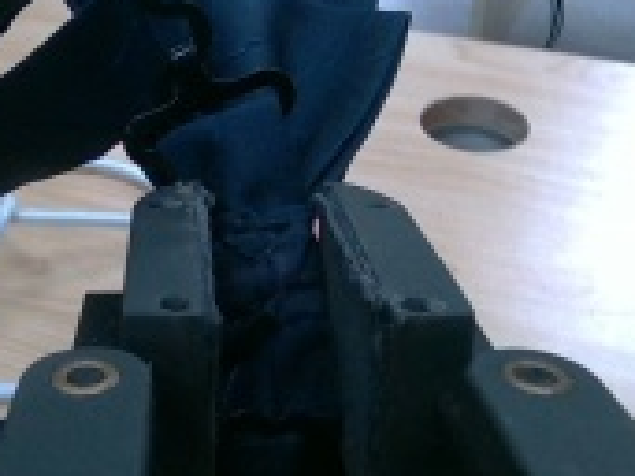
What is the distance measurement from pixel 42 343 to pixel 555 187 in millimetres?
218

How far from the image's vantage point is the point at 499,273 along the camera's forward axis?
312 mm

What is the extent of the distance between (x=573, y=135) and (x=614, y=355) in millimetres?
131

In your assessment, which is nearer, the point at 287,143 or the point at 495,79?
the point at 287,143

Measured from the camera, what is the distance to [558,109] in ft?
1.309

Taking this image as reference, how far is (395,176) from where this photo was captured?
0.355m

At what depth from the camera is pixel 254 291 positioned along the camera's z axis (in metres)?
0.101

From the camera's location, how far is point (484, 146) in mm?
374

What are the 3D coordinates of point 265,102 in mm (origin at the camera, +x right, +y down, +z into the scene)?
(-8, -20, 116)

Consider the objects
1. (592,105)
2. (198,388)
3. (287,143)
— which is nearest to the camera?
(198,388)

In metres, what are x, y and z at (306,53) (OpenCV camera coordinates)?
(-0.002, -0.028, 0.125)

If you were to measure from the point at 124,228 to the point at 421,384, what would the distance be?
0.260m

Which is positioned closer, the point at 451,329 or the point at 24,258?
the point at 451,329

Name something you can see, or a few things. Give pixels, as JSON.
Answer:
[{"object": "bow tie", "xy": [232, 61]}]

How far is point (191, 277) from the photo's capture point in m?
0.082

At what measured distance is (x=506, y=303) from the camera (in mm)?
302

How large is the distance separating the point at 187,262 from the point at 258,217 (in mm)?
26

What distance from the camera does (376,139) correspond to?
37.7 cm
